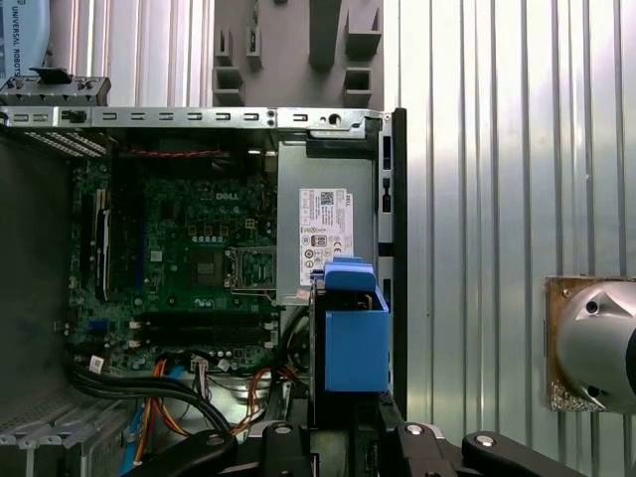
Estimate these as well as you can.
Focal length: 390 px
Q1. Would the spot at (56, 401) be more than 20 cm from the camera in this shot? Return JSON.
A1. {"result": true}

Q2. does the spot at (415, 19) sit closer to the lens than the spot at (47, 268) does
Return JSON.
A2. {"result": false}

Q3. camera to the spot at (577, 290) distance pls
(Unit: cm) No need to be exact. Return JSON.
A3. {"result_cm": 46}

Q4. Find the depth of the spot at (429, 263). (Unit: cm) No need to be exact. Return JSON.
A4. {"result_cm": 47}

Q5. The spot at (609, 362) is how far from the camera? (Unit: cm) No need to be exact. Return JSON.
A5. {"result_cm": 39}

Q6. The spot at (558, 350) — depth? (Unit: cm) No need to be exact. Return JSON.
A6. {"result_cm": 45}

Q7. For the log: distance between the spot at (415, 19) and the spot at (558, 350)? (Unit: cm) No need to be exact. Return JSON.
A7. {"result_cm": 44}

